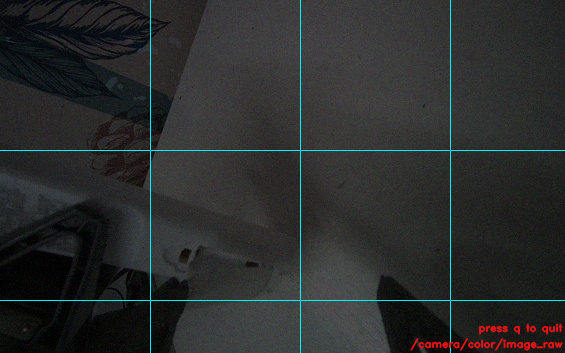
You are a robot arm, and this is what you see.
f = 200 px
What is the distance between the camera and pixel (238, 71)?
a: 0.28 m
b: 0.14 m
a
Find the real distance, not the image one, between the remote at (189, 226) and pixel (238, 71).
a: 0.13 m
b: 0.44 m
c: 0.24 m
c
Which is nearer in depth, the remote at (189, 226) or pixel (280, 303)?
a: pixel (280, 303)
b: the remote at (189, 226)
b
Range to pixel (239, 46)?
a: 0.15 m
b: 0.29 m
b
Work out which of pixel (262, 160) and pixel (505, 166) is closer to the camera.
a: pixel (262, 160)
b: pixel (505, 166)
b
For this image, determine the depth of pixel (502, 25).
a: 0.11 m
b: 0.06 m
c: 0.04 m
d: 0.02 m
a
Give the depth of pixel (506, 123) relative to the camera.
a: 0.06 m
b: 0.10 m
b
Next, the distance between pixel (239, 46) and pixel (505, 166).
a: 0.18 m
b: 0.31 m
b
